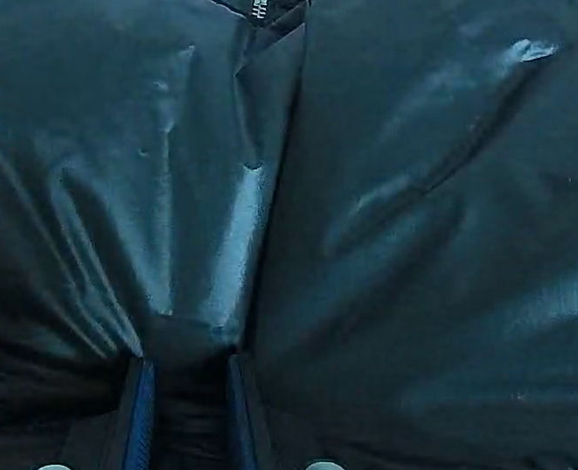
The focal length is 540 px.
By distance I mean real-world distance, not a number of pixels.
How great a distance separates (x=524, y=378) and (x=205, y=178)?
0.090 meters

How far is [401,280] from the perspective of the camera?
0.124 metres

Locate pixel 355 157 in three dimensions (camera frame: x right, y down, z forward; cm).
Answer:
(1.7, -1.9, 13.6)

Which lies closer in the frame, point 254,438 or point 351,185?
point 254,438

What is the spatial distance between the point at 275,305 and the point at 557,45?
0.122 meters

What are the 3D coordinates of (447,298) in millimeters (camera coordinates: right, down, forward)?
(37, 14, 121)

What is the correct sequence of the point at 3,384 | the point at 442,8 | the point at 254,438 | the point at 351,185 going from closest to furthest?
the point at 254,438, the point at 3,384, the point at 351,185, the point at 442,8

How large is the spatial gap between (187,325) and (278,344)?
2.1 cm

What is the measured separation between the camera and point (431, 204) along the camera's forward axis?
0.131 m

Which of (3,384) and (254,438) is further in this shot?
(3,384)

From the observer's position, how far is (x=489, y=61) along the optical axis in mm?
148

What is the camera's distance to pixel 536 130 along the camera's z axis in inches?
5.46

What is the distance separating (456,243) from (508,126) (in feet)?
0.134

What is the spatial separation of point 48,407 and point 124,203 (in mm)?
52

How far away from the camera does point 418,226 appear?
12.9 centimetres

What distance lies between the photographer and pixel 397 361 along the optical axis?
4.61 inches

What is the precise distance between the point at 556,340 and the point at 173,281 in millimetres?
92

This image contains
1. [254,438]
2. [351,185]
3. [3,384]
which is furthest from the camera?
[351,185]

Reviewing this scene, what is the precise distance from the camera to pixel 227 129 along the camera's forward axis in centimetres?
13.4

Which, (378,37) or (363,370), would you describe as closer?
(363,370)

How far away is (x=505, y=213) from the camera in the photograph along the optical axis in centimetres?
12.9

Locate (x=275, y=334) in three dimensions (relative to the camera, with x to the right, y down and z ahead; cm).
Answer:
(-0.3, 2.3, 12.1)

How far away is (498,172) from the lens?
0.134m
